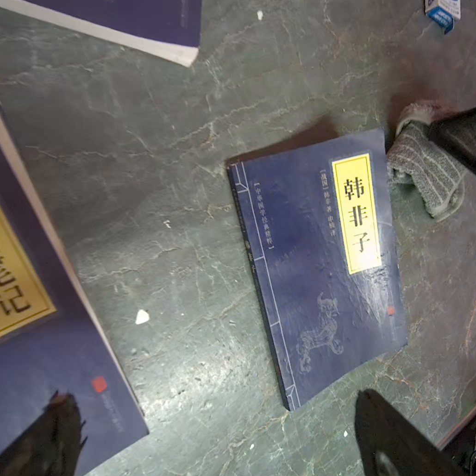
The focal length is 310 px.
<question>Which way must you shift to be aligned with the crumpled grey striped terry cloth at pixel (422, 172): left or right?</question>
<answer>right</answer>
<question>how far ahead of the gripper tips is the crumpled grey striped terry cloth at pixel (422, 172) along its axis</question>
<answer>roughly 22.8cm</answer>
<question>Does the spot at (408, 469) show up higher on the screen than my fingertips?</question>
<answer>no</answer>
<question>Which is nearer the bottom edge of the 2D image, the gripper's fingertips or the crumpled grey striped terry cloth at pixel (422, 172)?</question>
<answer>the gripper's fingertips</answer>
